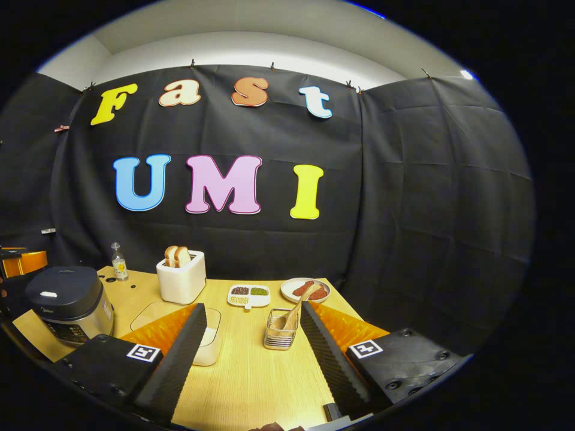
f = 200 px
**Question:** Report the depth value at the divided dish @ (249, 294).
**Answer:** Around 67 cm

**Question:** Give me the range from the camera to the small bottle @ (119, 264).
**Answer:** Around 55 cm

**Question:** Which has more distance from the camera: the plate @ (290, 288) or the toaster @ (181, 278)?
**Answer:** The plate

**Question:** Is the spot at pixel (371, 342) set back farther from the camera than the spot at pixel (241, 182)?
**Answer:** No

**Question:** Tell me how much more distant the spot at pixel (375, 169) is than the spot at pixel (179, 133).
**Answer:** Around 34 cm

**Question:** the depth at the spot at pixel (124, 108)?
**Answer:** Around 58 cm

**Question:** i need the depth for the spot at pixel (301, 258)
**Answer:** Around 104 cm

